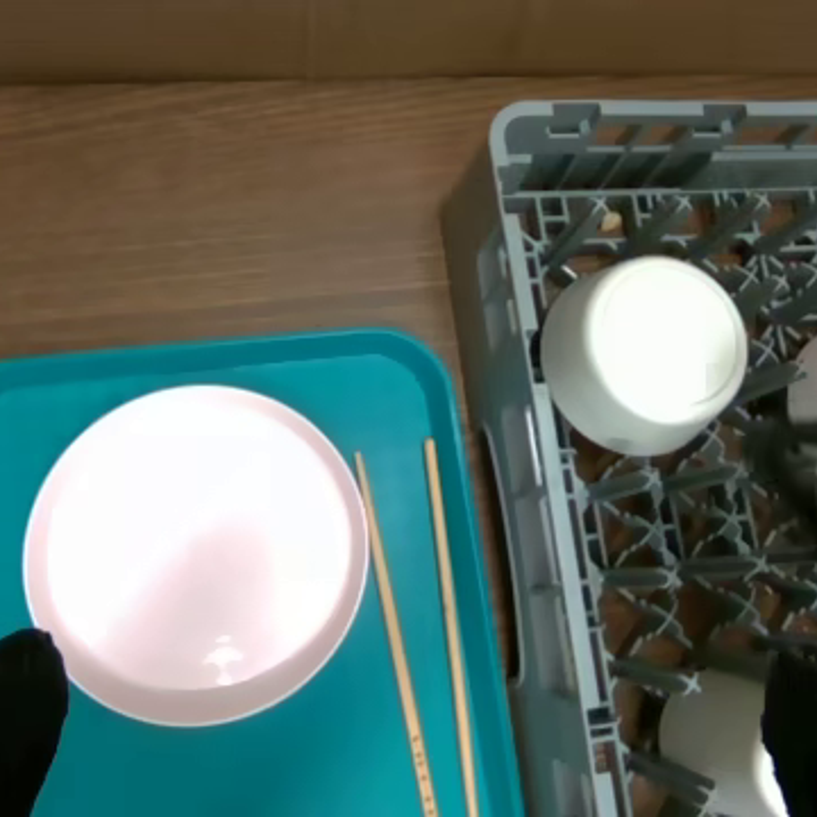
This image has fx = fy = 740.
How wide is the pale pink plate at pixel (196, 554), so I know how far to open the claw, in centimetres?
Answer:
18.9 cm.
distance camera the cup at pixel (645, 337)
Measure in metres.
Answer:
0.402 m.
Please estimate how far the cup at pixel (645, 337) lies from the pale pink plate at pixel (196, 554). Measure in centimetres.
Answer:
28.2 cm.
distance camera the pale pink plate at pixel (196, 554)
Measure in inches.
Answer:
16.8 in.
